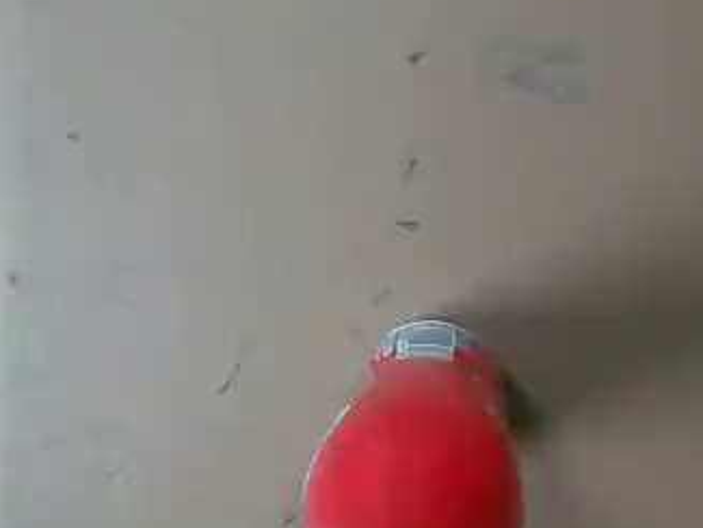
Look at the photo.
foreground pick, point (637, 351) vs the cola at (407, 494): the cola at (407, 494)
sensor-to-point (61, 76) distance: 12 inches
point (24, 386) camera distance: 13 inches
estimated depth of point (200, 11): 12 inches
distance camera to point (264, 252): 12 inches
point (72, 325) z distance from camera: 12 inches
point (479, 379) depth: 10 inches
